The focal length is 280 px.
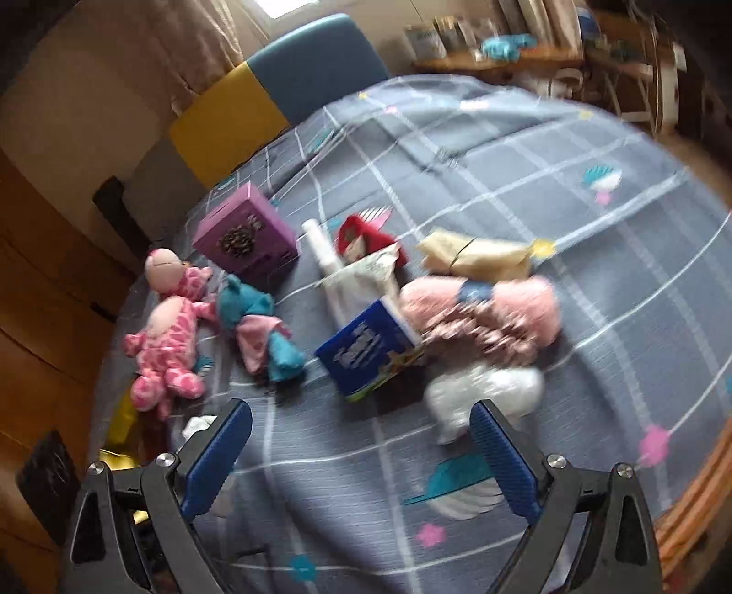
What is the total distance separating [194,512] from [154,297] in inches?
30.24

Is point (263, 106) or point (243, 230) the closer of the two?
point (243, 230)

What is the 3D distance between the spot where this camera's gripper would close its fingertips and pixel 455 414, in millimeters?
69

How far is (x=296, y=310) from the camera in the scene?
32.9 centimetres

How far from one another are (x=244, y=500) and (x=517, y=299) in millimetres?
302

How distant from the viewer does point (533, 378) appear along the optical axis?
0.462 feet

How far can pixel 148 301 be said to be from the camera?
0.64 m

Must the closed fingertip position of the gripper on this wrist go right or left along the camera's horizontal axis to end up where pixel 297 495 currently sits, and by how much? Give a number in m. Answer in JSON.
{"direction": "left", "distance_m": 0.055}

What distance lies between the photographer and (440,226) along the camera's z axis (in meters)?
0.29

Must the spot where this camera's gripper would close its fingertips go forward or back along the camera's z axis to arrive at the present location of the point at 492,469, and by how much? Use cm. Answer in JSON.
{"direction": "back", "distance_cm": 4.4}

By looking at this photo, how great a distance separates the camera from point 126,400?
15.15 inches

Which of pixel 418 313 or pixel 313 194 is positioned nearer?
pixel 418 313

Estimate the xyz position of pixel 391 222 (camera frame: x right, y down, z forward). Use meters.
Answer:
(0.040, -0.120, 0.331)

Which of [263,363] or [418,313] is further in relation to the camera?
[263,363]

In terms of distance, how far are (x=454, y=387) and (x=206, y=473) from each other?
14.9 centimetres

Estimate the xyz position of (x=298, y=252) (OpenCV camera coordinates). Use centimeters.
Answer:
(-8.6, -9.3, 38.0)

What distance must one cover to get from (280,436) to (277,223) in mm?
270

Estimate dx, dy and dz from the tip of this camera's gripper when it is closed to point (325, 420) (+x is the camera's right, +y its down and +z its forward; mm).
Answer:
(-31, 54, 108)

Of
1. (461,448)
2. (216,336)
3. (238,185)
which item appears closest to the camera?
(461,448)

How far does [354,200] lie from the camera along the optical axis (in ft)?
1.28

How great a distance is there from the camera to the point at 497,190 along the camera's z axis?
0.919 ft

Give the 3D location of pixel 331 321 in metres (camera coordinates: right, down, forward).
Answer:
(-0.030, 0.003, 0.296)

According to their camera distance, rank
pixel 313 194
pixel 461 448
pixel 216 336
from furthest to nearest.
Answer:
pixel 313 194 > pixel 216 336 > pixel 461 448

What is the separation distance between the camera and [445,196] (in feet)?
1.02

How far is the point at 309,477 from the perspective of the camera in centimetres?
21.0

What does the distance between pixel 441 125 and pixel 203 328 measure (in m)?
0.52

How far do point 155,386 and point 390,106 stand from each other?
63.4cm
